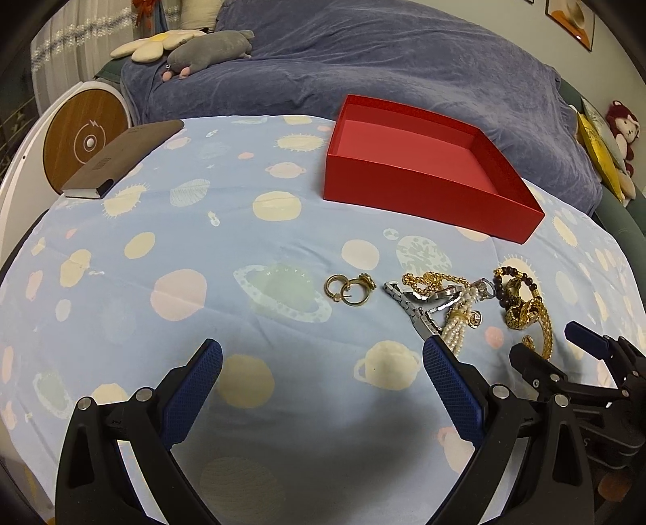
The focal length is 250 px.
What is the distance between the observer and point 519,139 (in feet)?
1.988

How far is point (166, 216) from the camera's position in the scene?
206 mm

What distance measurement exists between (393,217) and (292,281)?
0.381 ft

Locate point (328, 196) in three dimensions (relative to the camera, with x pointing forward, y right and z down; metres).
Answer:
(0.228, 0.003, -0.070)

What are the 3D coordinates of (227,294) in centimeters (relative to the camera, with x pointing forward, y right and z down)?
(16.4, -6.7, 1.6)

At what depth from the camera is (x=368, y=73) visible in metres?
0.689

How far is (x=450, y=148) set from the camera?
13.72 inches

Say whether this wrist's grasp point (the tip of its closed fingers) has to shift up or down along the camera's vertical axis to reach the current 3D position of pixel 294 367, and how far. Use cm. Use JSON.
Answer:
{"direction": "down", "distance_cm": 2.2}

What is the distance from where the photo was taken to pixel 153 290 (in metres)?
0.159

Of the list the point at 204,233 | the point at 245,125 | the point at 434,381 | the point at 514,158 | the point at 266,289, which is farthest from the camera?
the point at 514,158

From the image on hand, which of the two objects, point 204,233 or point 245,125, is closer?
point 204,233

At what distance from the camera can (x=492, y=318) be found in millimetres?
168

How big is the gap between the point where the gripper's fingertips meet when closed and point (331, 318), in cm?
3.1

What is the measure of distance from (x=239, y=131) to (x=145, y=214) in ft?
0.645

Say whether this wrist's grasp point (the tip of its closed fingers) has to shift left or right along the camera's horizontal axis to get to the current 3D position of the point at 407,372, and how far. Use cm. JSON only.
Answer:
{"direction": "right", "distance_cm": 5.2}

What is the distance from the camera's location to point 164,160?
0.892 ft

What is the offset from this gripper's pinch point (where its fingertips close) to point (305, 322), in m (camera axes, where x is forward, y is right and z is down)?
(0.027, -0.012, -0.002)

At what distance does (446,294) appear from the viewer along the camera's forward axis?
0.525 feet

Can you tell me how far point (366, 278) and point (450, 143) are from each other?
1.149 feet

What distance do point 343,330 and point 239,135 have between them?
1.027 feet

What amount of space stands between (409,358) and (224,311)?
12.5cm

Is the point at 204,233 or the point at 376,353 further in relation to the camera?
the point at 204,233

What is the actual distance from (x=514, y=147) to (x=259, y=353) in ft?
3.269

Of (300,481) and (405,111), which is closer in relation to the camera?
(300,481)

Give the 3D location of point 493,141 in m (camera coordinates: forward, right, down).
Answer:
(0.635, 0.586, -0.452)

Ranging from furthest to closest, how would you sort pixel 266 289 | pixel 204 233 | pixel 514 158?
pixel 514 158 > pixel 204 233 > pixel 266 289

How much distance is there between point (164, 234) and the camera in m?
0.192
